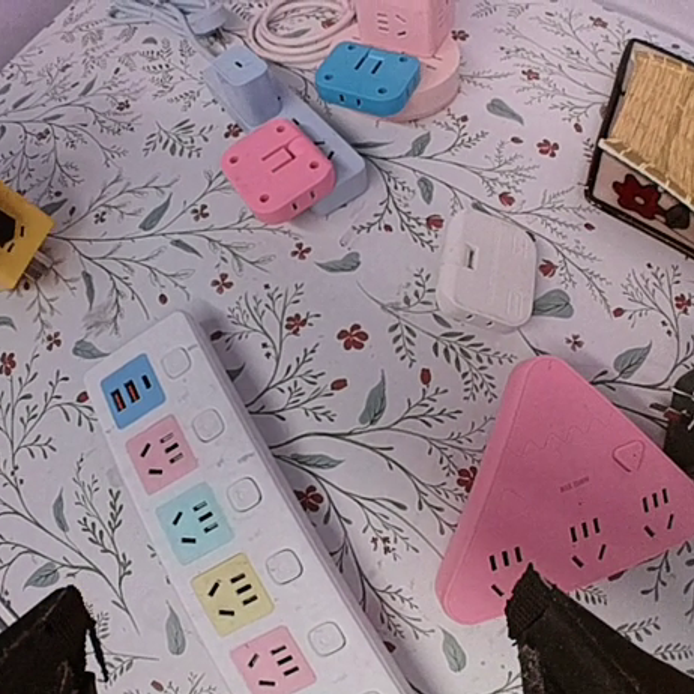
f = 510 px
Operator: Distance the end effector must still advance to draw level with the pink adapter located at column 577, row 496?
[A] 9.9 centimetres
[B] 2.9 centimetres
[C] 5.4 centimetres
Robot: A
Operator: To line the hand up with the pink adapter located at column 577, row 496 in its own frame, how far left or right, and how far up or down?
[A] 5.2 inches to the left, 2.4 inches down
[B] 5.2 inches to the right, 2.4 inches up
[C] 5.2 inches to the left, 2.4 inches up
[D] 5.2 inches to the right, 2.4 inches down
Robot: D
